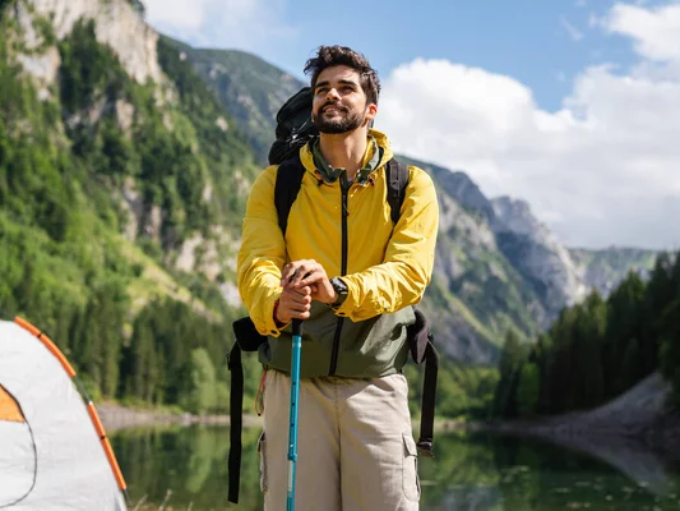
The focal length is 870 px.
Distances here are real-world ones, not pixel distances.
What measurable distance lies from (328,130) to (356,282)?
0.93 meters

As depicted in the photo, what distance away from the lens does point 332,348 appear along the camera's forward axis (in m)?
4.32

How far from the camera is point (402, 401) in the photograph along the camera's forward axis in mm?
4540

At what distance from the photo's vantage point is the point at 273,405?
4480mm

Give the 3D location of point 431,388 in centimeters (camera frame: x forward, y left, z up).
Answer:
(480, -51, -74)

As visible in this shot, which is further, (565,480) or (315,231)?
(565,480)

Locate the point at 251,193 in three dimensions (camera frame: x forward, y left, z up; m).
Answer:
(4.76, 0.48, 0.34)

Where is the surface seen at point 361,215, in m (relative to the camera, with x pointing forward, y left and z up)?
(4.53, -0.11, 0.21)

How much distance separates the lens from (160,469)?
2907 cm

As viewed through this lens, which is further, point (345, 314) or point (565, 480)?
point (565, 480)

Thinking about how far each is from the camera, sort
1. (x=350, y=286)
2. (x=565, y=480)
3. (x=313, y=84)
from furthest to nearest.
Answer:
(x=565, y=480)
(x=313, y=84)
(x=350, y=286)

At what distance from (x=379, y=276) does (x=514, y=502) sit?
20.8 meters

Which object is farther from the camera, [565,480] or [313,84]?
[565,480]

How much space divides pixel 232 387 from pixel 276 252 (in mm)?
867

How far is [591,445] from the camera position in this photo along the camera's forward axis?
5516 centimetres

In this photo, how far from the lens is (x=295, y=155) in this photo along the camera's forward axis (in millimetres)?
5003

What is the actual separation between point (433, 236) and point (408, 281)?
1.43ft

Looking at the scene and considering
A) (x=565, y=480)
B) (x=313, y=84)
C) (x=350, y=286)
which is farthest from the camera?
(x=565, y=480)

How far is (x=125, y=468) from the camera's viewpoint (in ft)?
94.3

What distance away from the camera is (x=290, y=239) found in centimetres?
461

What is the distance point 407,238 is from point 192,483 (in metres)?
21.2

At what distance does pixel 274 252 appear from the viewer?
4539mm

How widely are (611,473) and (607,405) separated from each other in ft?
154
